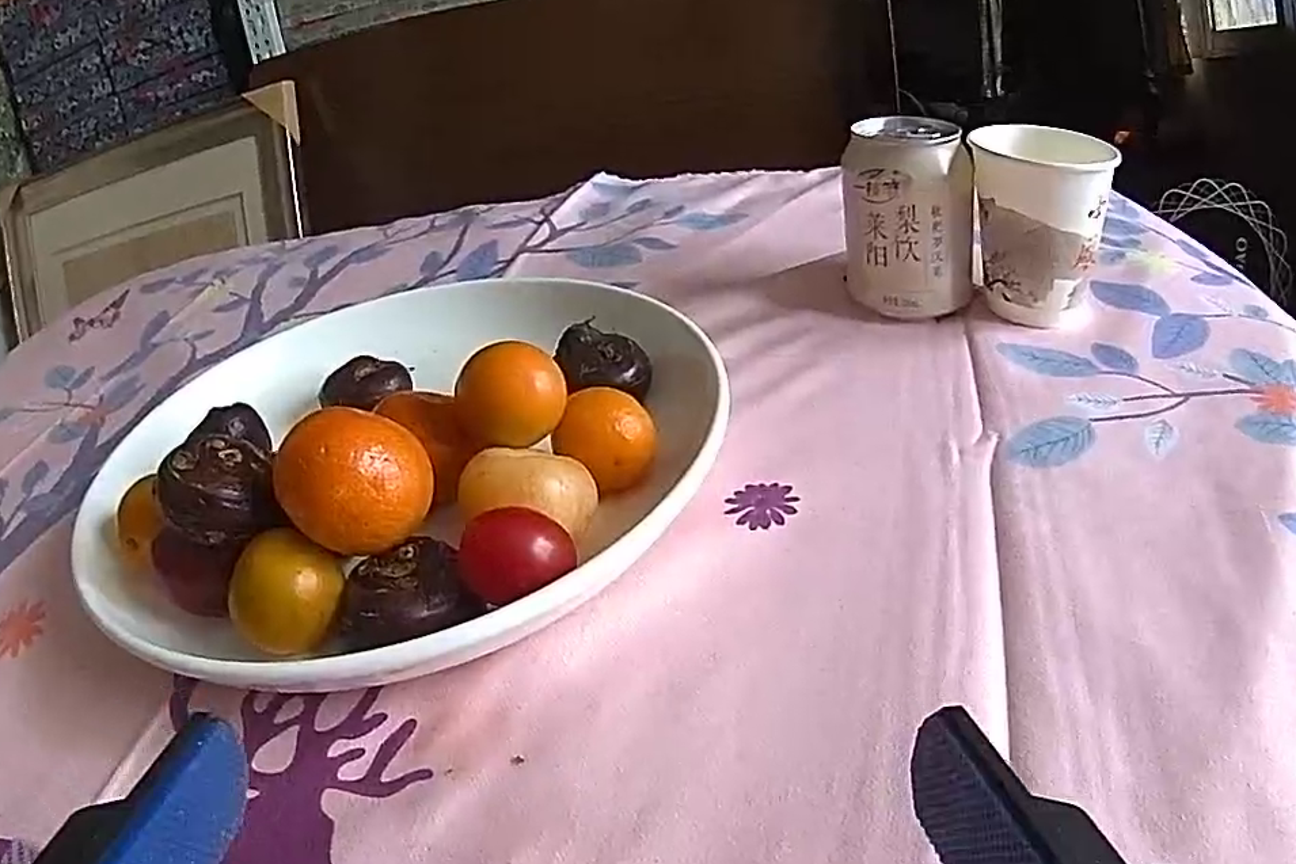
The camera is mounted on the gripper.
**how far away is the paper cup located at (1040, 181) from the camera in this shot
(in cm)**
Somewhere near 30.3 centimeters.

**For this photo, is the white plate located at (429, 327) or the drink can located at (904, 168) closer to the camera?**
Pretty sure it's the drink can.

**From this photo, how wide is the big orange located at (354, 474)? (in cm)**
Maybe 4.7 centimeters.

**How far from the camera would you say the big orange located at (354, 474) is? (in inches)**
Maybe 9.0 inches.

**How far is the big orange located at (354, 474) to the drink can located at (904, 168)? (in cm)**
I get 27.1 centimeters.

